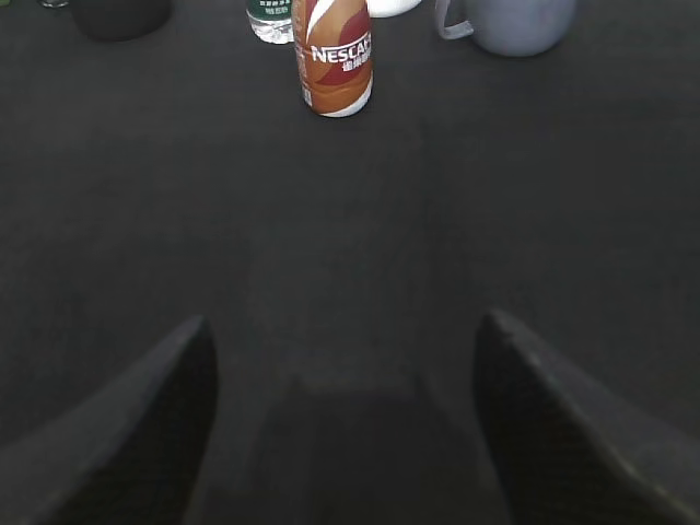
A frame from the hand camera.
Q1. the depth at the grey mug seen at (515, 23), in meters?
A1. About 0.389 meters

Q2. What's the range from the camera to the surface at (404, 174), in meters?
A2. About 0.359 meters

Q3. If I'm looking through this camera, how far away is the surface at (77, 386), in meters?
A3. About 0.294 meters

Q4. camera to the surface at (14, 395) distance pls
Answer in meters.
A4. About 0.295 meters

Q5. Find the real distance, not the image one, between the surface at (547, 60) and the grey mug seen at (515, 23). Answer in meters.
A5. About 0.041 meters

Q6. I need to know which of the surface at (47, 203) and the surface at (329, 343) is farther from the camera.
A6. The surface at (47, 203)

